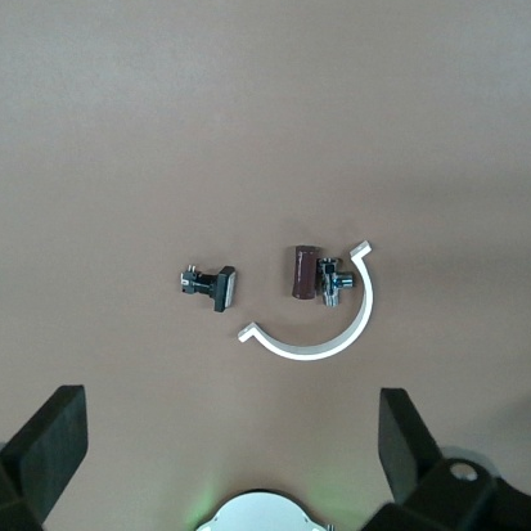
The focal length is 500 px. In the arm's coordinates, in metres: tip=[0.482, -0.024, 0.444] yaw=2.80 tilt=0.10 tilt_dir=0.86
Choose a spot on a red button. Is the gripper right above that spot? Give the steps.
Red button: pixel (301, 273)
Where the gripper would land: (268, 212)
Offset right in the picture ≈ 0.038 m
Offset up in the picture ≈ -0.069 m
Picture right, in the arm's axes = (cos(yaw), sin(yaw)) = (cos(2.80), sin(2.80)) = (-0.942, 0.335)
Picture up, in the arm's axes = (-sin(yaw), cos(yaw)) = (-0.335, -0.942)
Move = offset right × picture right + offset up × picture up = 0.038 × (-0.942, 0.335) + (-0.069) × (-0.335, -0.942) = (-0.013, 0.078) m
New position = tip + move = (0.482, -0.024) + (-0.013, 0.078) = (0.469, 0.054) m
Length of the move = √((-0.013)² + 0.078²) = 0.079 m
Lined up (within 0.02 m)? 0.079 ≥ 0.02, so no
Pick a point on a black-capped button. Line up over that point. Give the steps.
Black-capped button: pixel (215, 287)
Where the gripper would land: (268, 212)
Offset right in the picture ≈ -0.066 m
Offset up in the picture ≈ -0.087 m
Picture right, in the arm's axes = (cos(yaw), sin(yaw)) = (cos(2.80), sin(2.80)) = (-0.942, 0.335)
Picture up, in the arm's axes = (-sin(yaw), cos(yaw)) = (-0.335, -0.942)
Move = offset right × picture right + offset up × picture up = -0.066 × (-0.942, 0.335) + (-0.087) × (-0.335, -0.942) = (0.091, 0.060) m
New position = tip + move = (0.482, -0.024) + (0.091, 0.060) = (0.573, 0.036) m
Length of the move = √(0.091² + 0.060²) = 0.109 m
Lined up before moving (within 0.02 m)? 0.109 ≥ 0.02, so no
